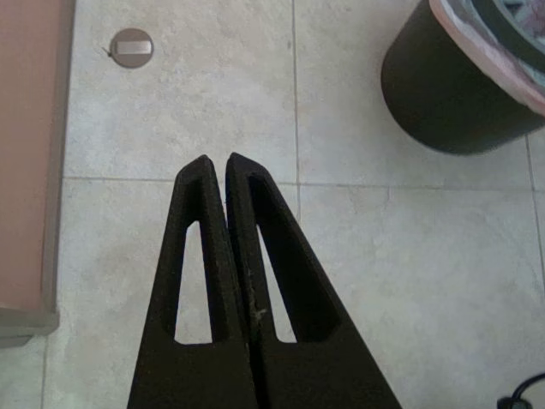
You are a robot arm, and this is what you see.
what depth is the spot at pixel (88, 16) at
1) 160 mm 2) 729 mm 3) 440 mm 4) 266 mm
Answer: 2) 729 mm
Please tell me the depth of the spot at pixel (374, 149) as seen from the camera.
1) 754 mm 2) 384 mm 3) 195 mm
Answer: 1) 754 mm
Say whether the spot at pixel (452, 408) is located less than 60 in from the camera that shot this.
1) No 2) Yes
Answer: 2) Yes
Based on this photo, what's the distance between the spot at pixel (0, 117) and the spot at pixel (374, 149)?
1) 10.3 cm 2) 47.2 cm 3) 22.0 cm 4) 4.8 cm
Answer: 2) 47.2 cm
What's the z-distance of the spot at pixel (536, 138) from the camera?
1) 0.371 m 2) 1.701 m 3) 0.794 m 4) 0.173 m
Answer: 3) 0.794 m
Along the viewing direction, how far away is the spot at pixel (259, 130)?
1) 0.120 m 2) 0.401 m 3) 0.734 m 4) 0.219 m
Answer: 3) 0.734 m
